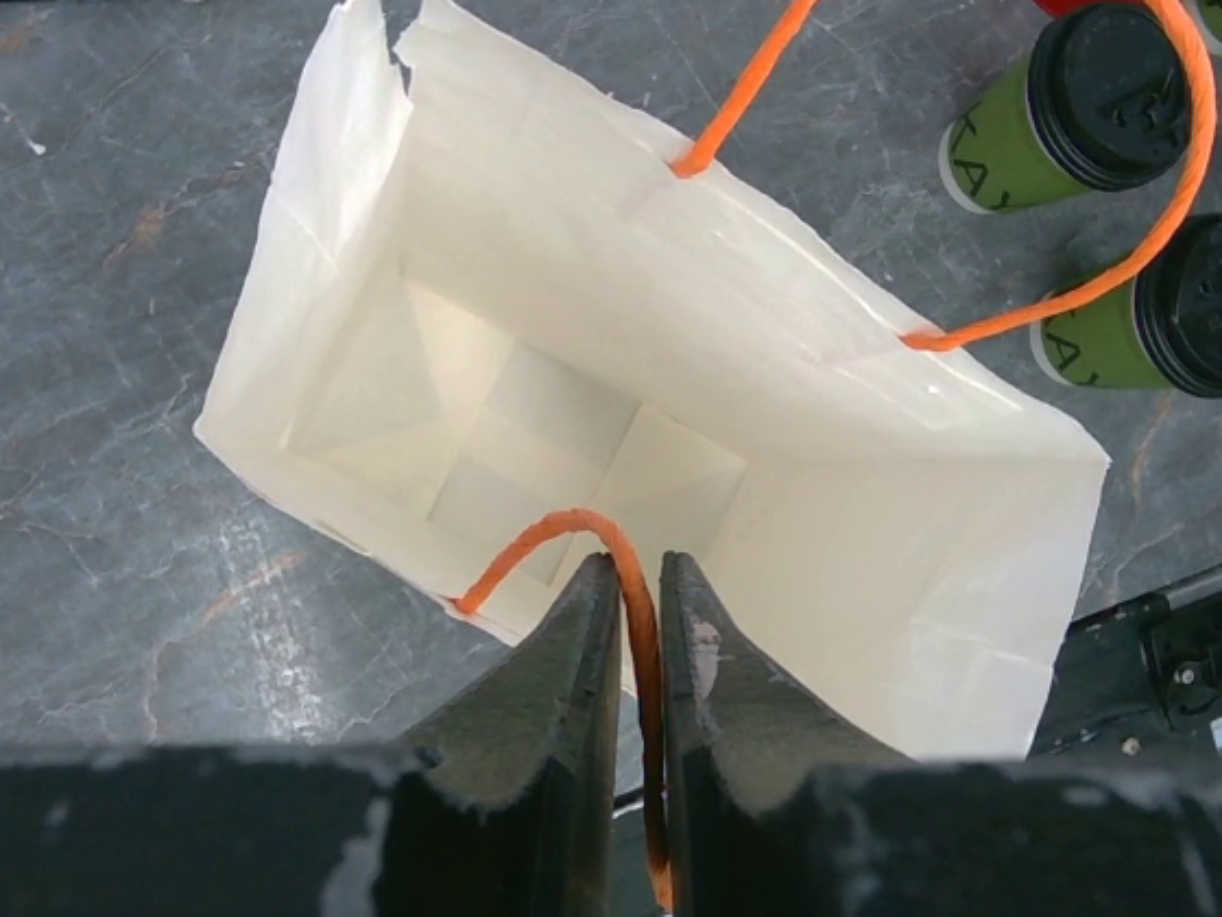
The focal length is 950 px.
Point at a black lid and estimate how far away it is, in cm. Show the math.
Pixel: (1107, 81)
Endpoints: (1079, 8), (1138, 185)
Apparent size = sqrt((1138 - 1079)**2 + (185 - 8)**2) = 187 px
Actual size ~ 8.5 cm
Distance from the camera = focal length * actual size / apparent size = 950 * 8.5 / 187 = 43.2 cm
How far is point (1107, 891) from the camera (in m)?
0.031
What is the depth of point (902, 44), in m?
0.540
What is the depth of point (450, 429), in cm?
46.8
